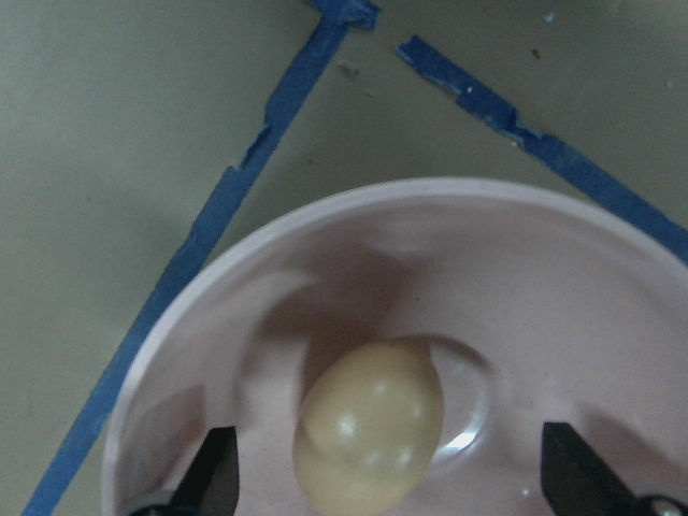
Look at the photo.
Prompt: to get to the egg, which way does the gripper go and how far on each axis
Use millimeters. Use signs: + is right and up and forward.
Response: -7, +9, -16

